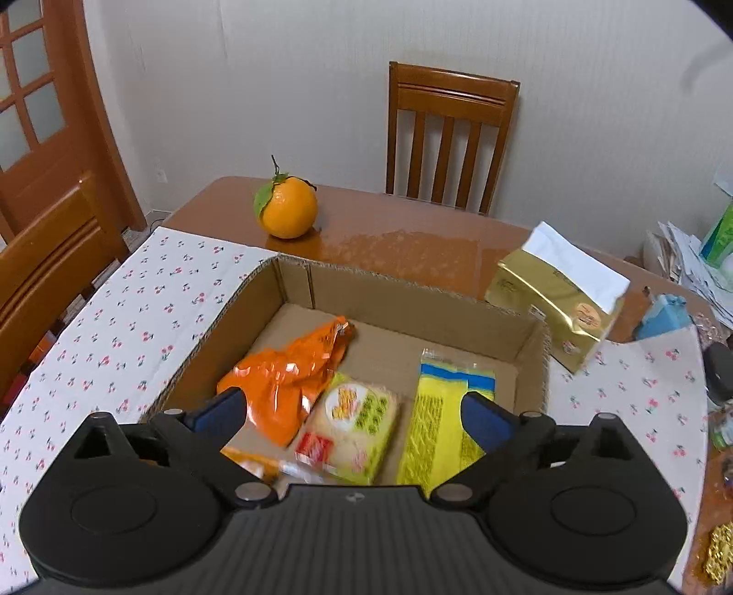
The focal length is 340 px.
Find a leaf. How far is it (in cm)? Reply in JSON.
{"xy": [263, 199], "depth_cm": 40.0}
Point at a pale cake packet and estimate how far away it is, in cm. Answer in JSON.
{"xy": [362, 421], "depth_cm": 24.1}
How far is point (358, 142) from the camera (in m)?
1.112
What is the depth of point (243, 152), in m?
1.305
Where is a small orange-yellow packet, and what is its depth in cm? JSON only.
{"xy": [250, 460], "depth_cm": 22.3}
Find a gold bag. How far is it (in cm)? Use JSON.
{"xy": [559, 311], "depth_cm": 28.2}
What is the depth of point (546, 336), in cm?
24.4
